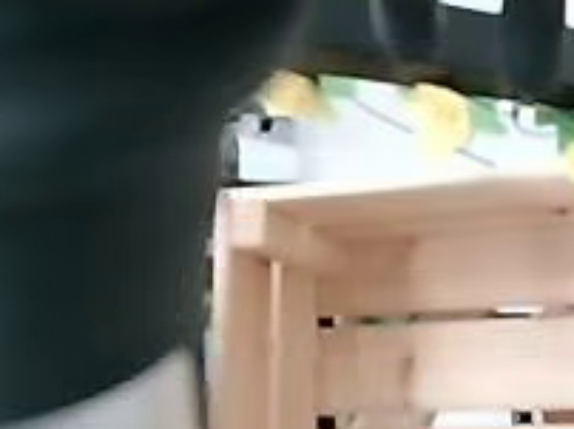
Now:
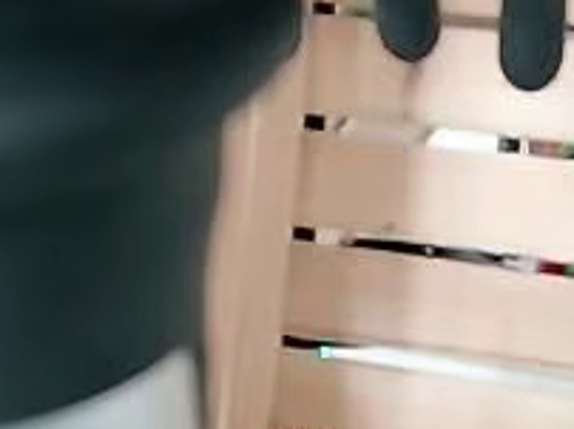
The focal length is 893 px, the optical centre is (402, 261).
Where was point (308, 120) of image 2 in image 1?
[320, 421]
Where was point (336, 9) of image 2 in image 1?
[336, 321]
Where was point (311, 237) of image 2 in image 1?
out of view
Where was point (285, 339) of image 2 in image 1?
out of view
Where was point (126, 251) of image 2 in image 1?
on the gripper
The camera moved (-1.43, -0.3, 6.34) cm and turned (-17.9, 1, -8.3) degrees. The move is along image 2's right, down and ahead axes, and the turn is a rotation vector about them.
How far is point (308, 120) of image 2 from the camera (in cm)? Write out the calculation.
In image 1: (320, 421)
Lens distortion: small
Corrected for the turn = (320, 421) rotated by (17.9, -1, 8.3) degrees = (303, 126)
Shift in y = 126 − 120 = 6 px, too small to triangulate
Estimated depth ≈ 54.8 cm
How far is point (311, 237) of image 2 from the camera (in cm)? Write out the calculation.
In image 1: out of view, so can't triangulate
Estimated depth ≈ 55.2 cm
